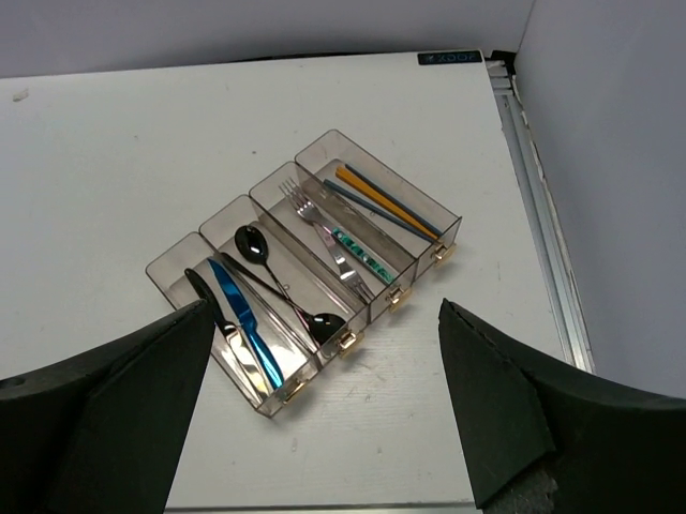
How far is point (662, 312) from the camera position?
398 millimetres

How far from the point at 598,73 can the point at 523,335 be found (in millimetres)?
323

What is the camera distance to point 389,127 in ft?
2.16

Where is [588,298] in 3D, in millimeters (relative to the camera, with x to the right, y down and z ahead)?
(309, 44, 524)

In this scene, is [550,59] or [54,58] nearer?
[550,59]

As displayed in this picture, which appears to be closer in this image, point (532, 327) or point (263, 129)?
point (532, 327)

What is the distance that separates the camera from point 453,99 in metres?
0.68

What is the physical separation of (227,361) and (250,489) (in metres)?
0.14

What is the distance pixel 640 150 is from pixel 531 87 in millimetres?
309

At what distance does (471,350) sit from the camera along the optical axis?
0.372 ft

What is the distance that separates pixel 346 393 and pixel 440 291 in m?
0.17

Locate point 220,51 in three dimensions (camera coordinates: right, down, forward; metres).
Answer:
(-0.223, -0.383, 0.753)

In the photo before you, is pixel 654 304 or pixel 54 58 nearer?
pixel 654 304

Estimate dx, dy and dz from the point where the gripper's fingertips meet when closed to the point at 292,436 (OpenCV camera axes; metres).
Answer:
(-0.050, 0.174, 0.311)

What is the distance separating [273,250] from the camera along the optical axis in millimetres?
568

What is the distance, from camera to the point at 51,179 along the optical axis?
0.65m

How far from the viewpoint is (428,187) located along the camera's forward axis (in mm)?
601

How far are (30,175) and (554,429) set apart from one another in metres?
0.81

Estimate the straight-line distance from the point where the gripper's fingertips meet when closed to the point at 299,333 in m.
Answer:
0.37

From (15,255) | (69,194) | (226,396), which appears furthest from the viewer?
(69,194)

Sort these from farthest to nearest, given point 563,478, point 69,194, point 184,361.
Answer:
point 69,194 > point 184,361 > point 563,478

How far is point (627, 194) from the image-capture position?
0.45 m

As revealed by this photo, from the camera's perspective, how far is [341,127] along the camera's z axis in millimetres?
665

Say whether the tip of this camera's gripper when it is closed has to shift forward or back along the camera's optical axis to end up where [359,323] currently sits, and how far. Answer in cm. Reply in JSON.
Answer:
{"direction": "forward", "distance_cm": 33.5}

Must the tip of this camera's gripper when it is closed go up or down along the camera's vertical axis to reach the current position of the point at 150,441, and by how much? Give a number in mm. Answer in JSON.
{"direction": "down", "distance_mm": 27}

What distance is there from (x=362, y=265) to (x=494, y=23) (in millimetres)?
482

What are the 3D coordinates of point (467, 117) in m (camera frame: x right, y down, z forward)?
(0.196, -0.231, 0.659)
